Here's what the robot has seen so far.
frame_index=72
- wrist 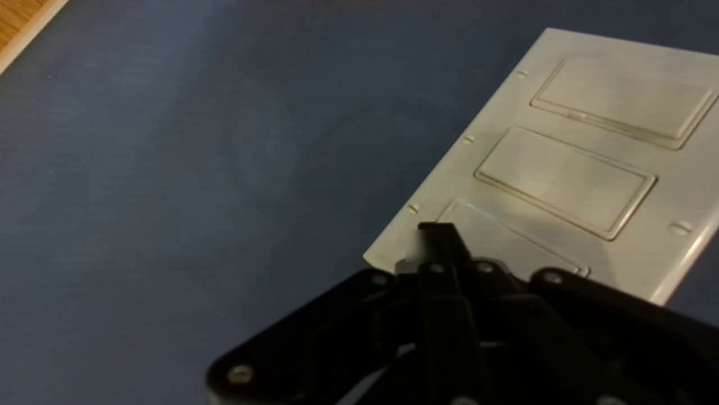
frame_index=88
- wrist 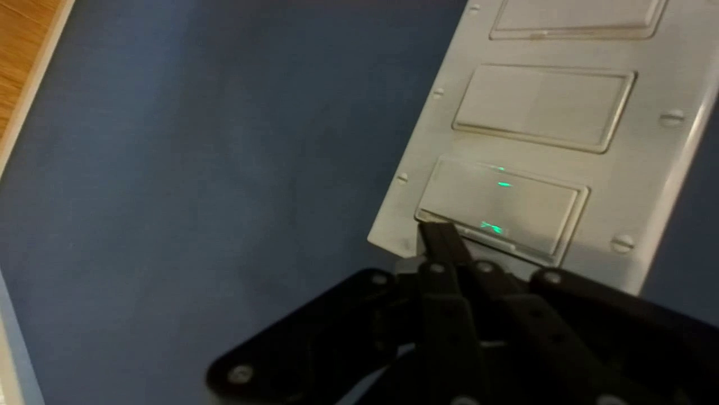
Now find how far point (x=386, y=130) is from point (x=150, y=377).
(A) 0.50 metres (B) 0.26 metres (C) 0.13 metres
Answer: (B)
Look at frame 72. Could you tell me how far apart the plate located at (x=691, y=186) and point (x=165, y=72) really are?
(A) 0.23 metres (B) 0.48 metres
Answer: (B)
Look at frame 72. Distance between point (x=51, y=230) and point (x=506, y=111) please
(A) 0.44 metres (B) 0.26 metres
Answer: (A)
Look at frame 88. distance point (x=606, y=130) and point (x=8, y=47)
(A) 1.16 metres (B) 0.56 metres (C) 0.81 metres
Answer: (A)
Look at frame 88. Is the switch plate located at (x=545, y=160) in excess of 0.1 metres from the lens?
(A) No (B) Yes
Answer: (B)
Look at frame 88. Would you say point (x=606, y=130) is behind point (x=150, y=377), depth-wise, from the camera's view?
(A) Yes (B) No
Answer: (B)
